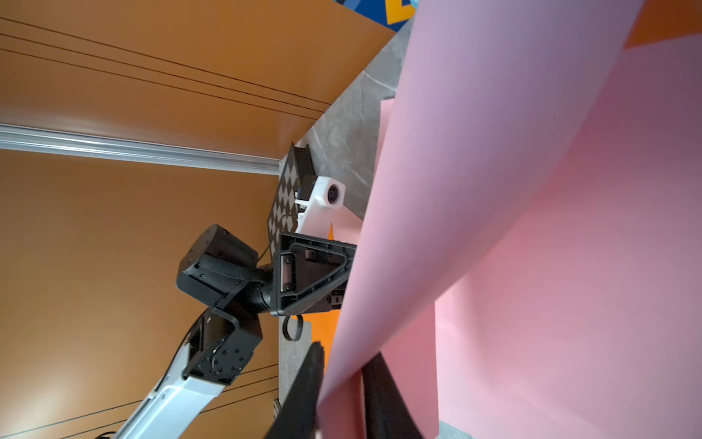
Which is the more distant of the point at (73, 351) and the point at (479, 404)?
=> the point at (73, 351)
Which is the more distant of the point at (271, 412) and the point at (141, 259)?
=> the point at (271, 412)
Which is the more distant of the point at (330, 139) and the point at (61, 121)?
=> the point at (61, 121)
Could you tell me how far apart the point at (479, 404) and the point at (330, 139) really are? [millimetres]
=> 415 mm
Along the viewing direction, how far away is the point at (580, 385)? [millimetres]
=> 151 mm
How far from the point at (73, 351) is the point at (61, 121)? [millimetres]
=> 512 mm
